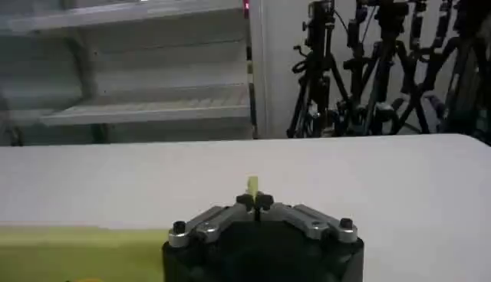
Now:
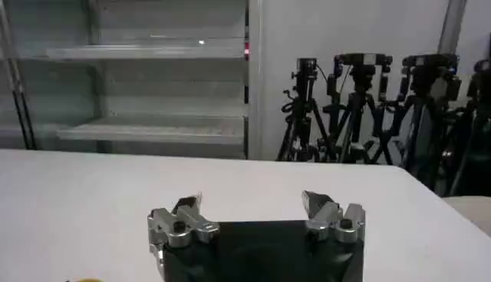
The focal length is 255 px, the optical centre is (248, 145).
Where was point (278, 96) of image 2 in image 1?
[288, 55]
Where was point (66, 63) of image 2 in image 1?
[39, 37]
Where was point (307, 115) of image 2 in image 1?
[324, 74]
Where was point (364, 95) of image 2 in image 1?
[394, 43]
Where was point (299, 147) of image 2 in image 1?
[316, 113]
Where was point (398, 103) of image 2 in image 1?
[434, 49]
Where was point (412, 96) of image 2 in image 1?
[454, 39]
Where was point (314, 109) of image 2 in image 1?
[333, 66]
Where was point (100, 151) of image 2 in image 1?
[97, 134]
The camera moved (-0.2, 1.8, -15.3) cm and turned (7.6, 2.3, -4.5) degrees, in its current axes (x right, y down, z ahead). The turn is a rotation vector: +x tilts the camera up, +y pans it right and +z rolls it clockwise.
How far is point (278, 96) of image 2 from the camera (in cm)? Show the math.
Same point in image 1: (288, 55)
Lens distortion: small
With the camera's turn undone = (288, 55) rotated by (-7.6, -2.3, 4.5) degrees = (282, 95)
Parallax in x = 282 - 278 = 4 px, too small to triangulate
Estimated depth ≈ 153.5 cm
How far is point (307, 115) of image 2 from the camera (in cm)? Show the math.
Same point in image 1: (324, 74)
Lens distortion: small
With the camera's turn undone = (324, 74) rotated by (-7.6, -2.3, 4.5) degrees = (315, 115)
Parallax in x = 315 - 307 = 8 px, too small to triangulate
Estimated depth ≈ 108.5 cm
